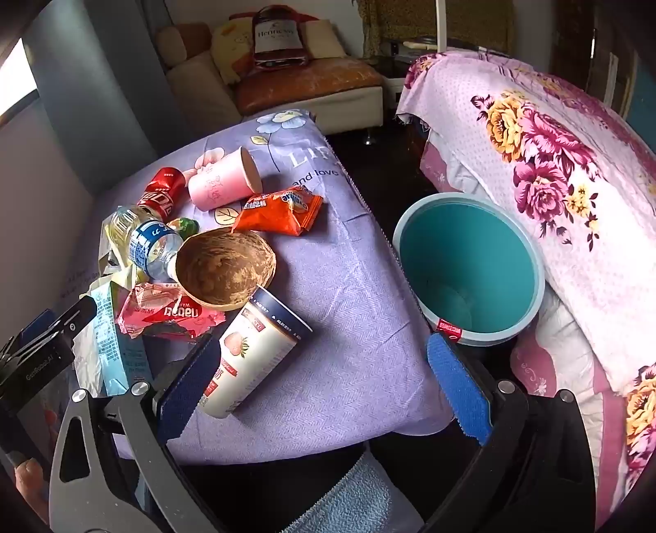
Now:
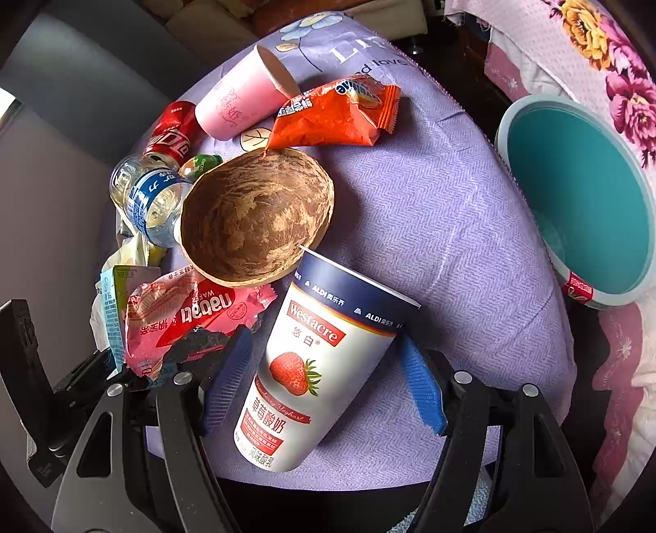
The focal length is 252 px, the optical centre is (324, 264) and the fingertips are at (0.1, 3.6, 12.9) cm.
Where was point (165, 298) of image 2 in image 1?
[158, 296]
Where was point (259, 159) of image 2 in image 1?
[227, 234]
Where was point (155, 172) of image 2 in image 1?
[154, 222]
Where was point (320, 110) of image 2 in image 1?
[270, 209]
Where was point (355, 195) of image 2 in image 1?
[285, 264]
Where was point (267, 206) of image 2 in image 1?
[228, 266]
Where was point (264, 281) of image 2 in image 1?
[225, 307]
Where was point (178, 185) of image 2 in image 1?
[172, 235]
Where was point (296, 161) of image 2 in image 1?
[251, 239]
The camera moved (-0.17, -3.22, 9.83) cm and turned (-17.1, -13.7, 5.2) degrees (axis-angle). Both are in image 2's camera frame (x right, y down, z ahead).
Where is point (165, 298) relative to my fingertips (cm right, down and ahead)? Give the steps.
Same point in image 1: (158, 296)
Lens distortion: too large to triangulate
Depth by eye ≈ 13.7 cm
Right of the camera ≈ -10.1 cm
Down from the camera ≈ 2.2 cm
Offset = (right, down, depth) - fingertips = (-10.1, 2.2, 13.7) - (0.1, 3.6, 12.9) = (-10.2, -1.4, 0.8) cm
Between the fingers? no
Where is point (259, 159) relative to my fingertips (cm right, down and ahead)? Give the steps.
Same point in image 1: (227, 234)
Lens distortion: too large to triangulate
Depth by eye ≈ 16.8 cm
Right of the camera ≈ -4.7 cm
Down from the camera ≈ -7.6 cm
Offset = (right, down, depth) - fingertips = (-4.7, -7.6, 16.8) - (0.1, 3.6, 12.9) = (-4.8, -11.2, 3.9) cm
Between the fingers? no
